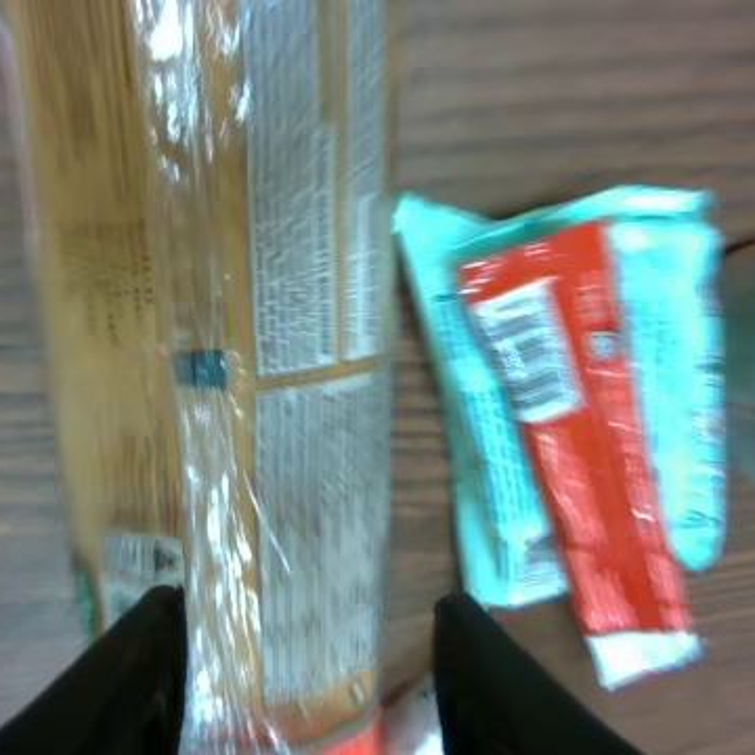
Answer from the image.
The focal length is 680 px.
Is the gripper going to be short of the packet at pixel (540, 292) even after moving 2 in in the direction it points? yes
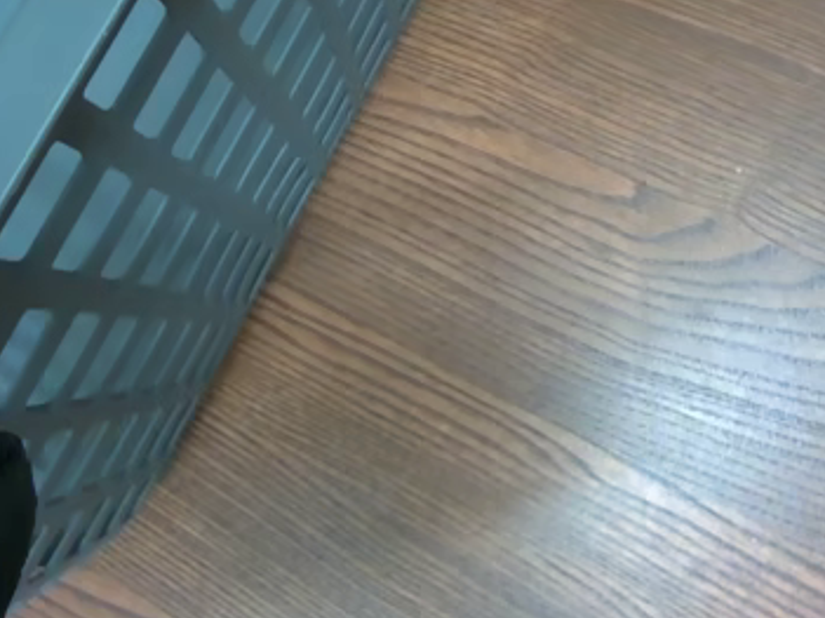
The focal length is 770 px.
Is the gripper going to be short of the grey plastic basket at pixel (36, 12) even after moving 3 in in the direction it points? no
